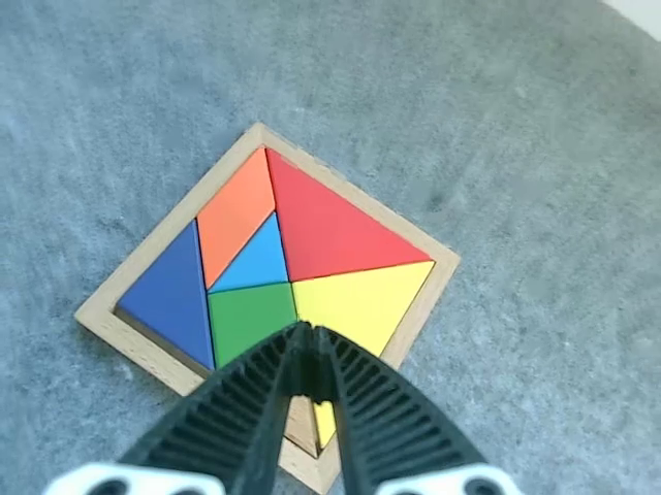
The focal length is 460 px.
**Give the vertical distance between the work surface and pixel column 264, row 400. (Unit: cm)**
10.2

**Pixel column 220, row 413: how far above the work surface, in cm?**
10.7

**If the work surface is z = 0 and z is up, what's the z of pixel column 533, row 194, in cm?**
0.0

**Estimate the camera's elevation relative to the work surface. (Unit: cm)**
20.4

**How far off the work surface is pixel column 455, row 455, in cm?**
12.1

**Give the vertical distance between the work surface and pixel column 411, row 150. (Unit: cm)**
0.0

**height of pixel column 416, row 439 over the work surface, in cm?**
11.7

